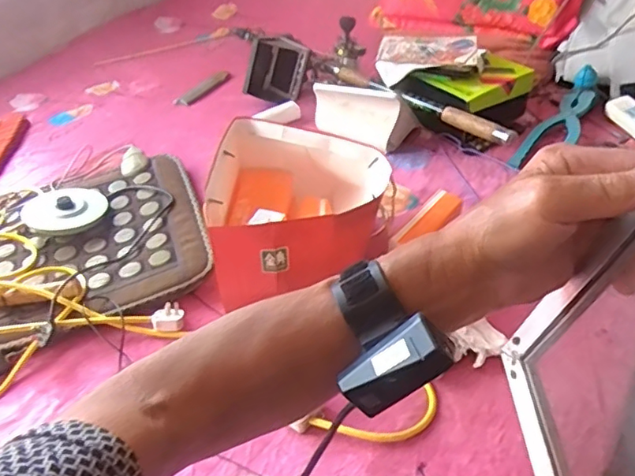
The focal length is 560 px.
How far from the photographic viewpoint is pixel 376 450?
718mm

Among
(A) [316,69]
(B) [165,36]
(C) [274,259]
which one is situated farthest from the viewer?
(B) [165,36]

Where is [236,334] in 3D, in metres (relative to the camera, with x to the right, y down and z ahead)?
(-0.053, 0.063, 0.368)

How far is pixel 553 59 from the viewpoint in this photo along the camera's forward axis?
134.7cm

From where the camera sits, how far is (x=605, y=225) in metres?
0.351

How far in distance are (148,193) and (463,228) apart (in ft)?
2.935

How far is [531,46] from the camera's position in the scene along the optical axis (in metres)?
1.380

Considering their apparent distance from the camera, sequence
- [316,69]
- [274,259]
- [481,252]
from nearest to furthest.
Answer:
[481,252]
[274,259]
[316,69]

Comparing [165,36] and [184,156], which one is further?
[165,36]

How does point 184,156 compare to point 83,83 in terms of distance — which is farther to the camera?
point 83,83

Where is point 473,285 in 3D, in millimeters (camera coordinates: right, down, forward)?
(97, 30, 352)

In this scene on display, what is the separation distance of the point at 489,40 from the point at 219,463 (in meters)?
1.223

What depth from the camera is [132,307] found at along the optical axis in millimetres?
899

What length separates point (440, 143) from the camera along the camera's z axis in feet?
4.109

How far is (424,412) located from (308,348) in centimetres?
45.0

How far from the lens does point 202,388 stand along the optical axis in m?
0.354

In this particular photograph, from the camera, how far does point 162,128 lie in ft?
4.469

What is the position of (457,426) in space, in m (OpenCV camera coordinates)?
(0.183, 0.246, 0.739)

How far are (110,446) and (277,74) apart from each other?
1.273 m

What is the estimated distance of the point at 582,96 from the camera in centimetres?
125.6

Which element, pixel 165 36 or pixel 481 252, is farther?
pixel 165 36

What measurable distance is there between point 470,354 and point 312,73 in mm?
923

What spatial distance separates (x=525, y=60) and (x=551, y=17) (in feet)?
0.350
